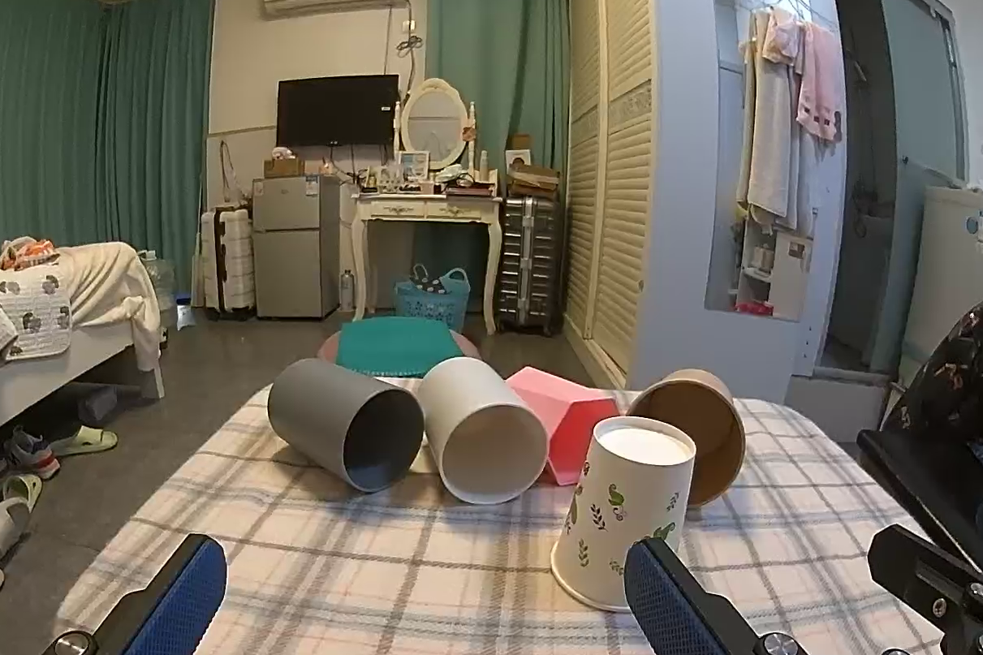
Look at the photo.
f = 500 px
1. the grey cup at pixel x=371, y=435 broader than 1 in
Yes
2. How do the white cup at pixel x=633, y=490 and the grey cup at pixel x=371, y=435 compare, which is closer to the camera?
The white cup
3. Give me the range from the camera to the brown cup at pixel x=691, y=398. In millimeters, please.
Around 337 mm
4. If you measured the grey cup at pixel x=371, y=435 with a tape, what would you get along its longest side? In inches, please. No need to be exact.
Around 4 in
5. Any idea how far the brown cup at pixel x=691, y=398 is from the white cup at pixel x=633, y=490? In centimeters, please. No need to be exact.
Around 17 cm
